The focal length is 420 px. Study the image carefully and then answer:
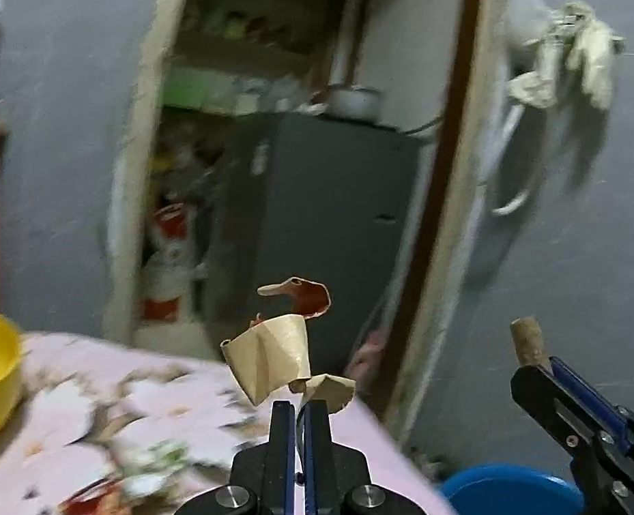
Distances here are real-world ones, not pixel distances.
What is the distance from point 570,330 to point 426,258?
39.1cm

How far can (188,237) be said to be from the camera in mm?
1585

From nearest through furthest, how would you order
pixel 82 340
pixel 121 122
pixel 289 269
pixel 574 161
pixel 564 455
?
1. pixel 82 340
2. pixel 121 122
3. pixel 564 455
4. pixel 574 161
5. pixel 289 269

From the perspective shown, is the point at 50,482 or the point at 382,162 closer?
the point at 50,482

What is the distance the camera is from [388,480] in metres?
0.284

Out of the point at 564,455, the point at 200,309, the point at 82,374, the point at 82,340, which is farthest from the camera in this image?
the point at 200,309

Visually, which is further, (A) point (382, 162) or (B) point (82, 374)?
(A) point (382, 162)

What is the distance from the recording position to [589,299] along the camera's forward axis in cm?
71.3

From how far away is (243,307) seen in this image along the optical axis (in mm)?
1201

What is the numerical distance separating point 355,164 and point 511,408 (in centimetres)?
77.6

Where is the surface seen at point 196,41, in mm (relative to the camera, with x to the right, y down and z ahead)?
(-533, -1017, 1702)

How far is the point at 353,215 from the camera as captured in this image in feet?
4.036

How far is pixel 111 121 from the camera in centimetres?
59.5

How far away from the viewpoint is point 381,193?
125.7cm

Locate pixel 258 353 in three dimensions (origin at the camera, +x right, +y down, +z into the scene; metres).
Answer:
(-0.017, 0.028, 0.119)

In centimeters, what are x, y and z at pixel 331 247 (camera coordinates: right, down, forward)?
(4.2, -3.0, 122.6)

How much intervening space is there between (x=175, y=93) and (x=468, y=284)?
1.399 meters

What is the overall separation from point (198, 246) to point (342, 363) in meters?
0.734

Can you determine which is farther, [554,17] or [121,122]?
[554,17]

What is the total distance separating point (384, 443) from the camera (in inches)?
13.26

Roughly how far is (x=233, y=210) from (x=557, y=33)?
3.483 feet

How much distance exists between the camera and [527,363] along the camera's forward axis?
156 mm

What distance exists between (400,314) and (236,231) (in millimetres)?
574
